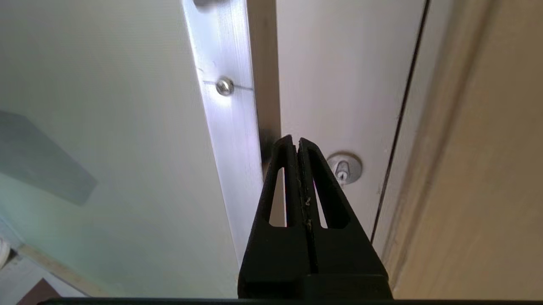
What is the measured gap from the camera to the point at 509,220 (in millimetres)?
158

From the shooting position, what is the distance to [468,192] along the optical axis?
15.8 centimetres

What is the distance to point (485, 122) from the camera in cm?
13.5

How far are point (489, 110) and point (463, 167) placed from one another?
0.034 meters

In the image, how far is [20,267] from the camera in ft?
1.885

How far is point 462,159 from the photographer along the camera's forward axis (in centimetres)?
14.9

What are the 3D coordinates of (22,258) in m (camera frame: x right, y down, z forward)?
(-0.527, 0.222, 0.577)

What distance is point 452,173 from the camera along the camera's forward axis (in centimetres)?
15.5

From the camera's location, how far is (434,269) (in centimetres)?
20.1

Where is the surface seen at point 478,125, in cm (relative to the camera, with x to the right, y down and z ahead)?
(10.2, -1.4, 13.7)

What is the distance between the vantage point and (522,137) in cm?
13.3

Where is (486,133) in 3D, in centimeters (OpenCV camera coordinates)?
(10.6, -1.0, 13.7)

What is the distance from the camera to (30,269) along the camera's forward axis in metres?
0.583
